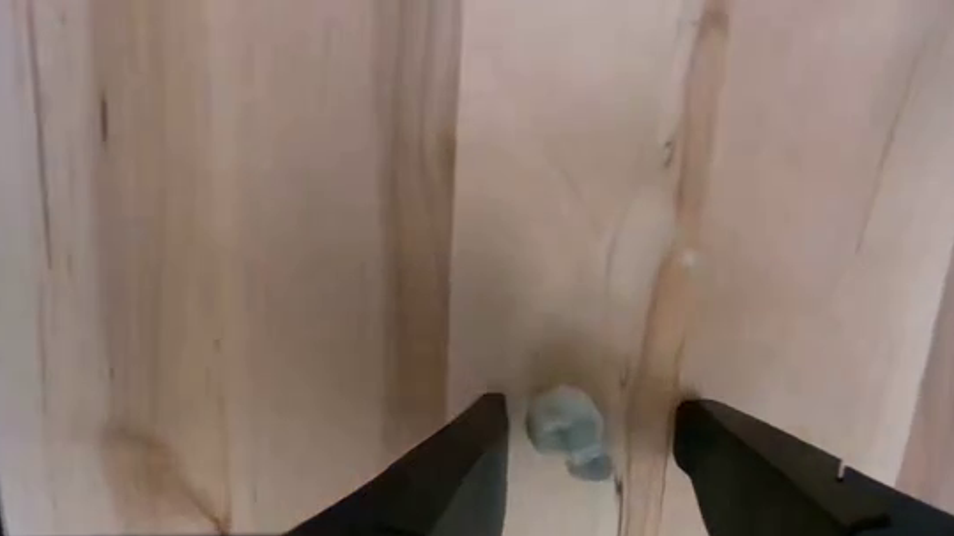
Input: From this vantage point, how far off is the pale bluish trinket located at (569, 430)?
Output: 9.9 centimeters
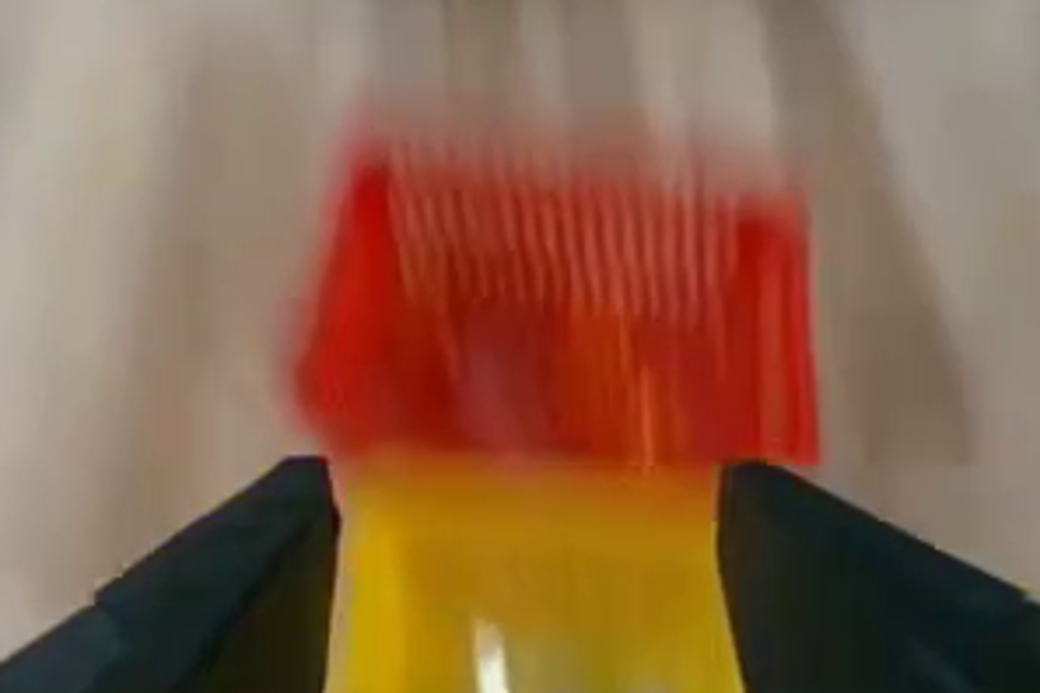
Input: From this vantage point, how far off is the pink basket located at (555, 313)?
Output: 40.1 centimeters
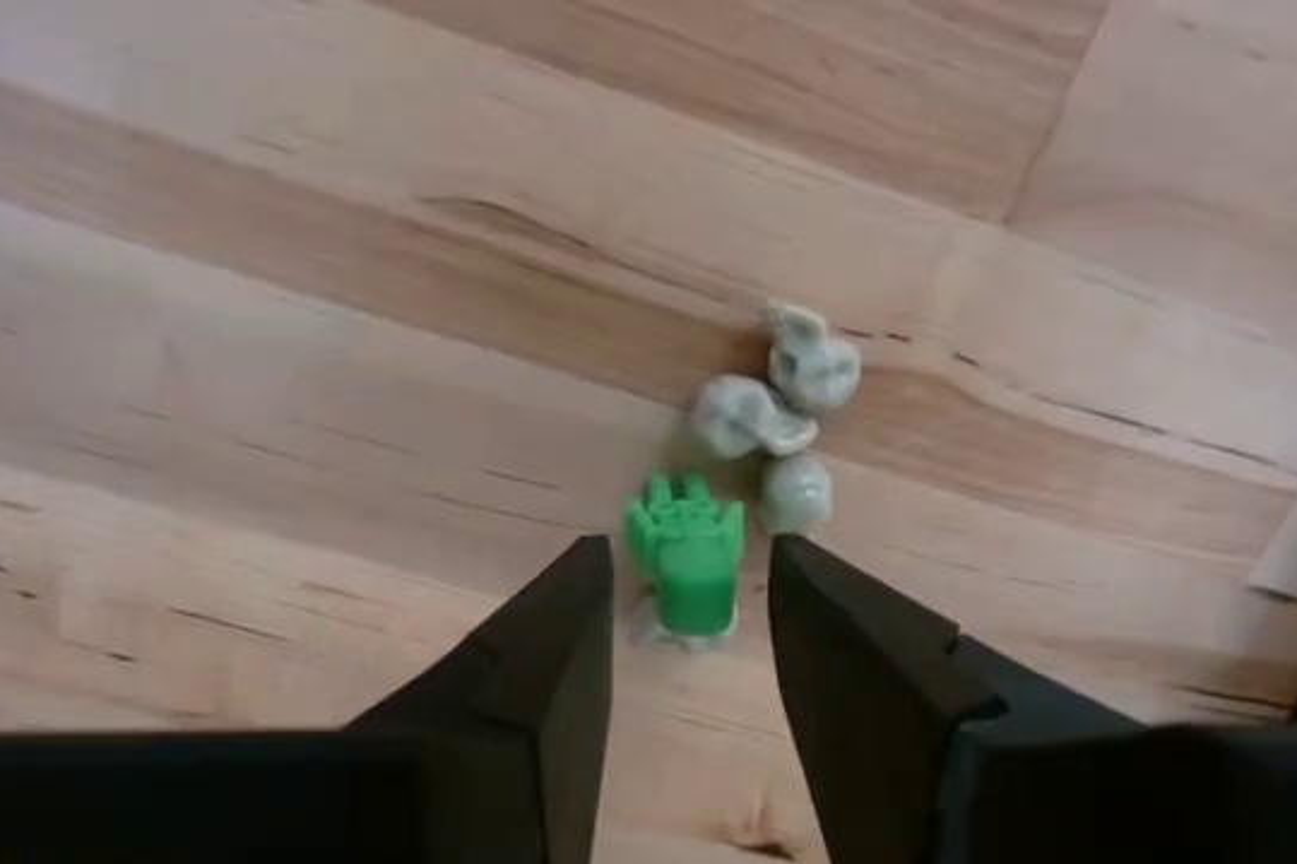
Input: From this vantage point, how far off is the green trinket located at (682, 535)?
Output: 11.4 centimeters
